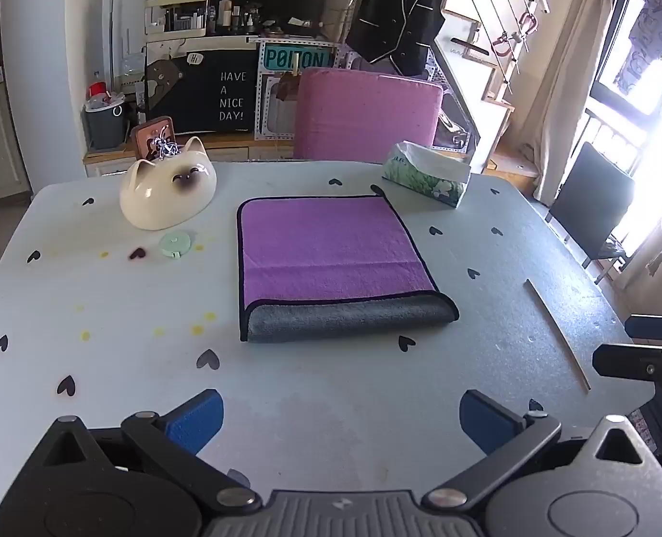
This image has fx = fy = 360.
<question>How far from the camera would you say the spot at column 459, row 447 is in inches? Leave out the unit.</question>
<answer>14.2</answer>
<question>camera to the towel at pixel column 338, row 266 distance pls
I need it in inches. Leave out the unit.</question>
<answer>21.3</answer>
<question>Distance from camera: which is greater, the spot at column 521, row 325 or the spot at column 460, row 376?</question>
<answer>spot at column 521, row 325</answer>
<question>Give me the depth of the spot at column 160, row 133. I need it in inches. Leave out the unit.</question>
<answer>19.9</answer>
<question>Answer this for the image: the spot at column 634, row 391 closer to the camera than the spot at column 272, row 77? (yes/no)</question>
<answer>Yes.</answer>
